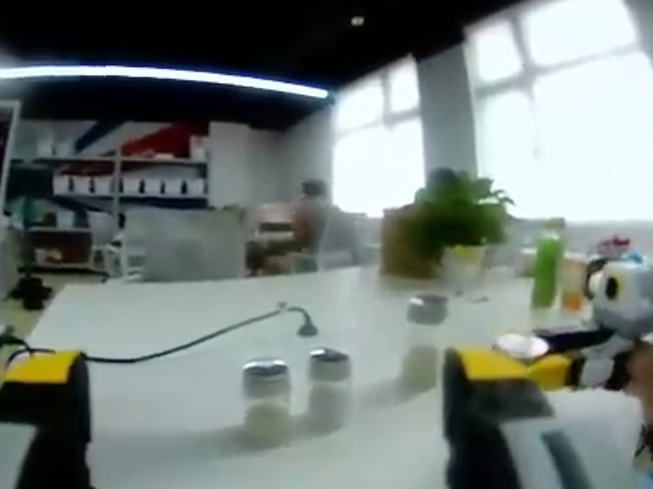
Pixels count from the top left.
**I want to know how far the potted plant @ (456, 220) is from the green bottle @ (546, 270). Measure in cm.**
38

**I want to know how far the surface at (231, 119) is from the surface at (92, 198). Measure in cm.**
254

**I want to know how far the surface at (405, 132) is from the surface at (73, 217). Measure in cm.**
453

